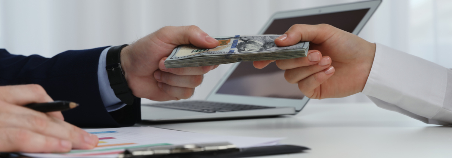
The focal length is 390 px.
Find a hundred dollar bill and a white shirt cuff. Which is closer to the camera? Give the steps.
Hundred dollar bill: pixel (235, 51), depth ≈ 36.8 cm
White shirt cuff: pixel (105, 86), depth ≈ 46.1 cm
Compare the depths: 36.8 < 46.1
Closer to the camera: hundred dollar bill
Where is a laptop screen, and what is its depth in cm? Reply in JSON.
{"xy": [272, 72], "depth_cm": 64.6}
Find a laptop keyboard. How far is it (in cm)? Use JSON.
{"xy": [208, 106], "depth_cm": 54.8}
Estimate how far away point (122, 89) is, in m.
0.456
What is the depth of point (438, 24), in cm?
91.5
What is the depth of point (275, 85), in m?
0.625
